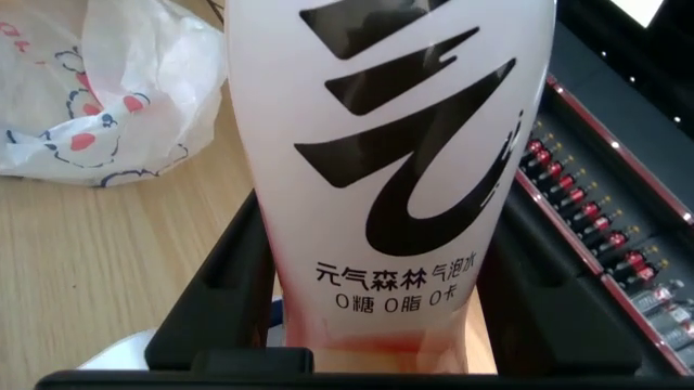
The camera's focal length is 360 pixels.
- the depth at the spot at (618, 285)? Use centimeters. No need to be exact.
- 152 centimetres
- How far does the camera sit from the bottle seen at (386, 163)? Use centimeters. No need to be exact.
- 6 centimetres
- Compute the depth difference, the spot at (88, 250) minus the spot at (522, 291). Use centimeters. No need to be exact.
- 11 centimetres
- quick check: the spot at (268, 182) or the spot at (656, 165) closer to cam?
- the spot at (268, 182)
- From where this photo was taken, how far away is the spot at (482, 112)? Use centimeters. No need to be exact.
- 6 centimetres
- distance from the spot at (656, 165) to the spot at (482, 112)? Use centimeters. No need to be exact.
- 209 centimetres
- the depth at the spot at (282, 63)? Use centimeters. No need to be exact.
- 6 centimetres
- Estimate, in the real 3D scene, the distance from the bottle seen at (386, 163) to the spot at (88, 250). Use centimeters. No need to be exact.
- 20 centimetres
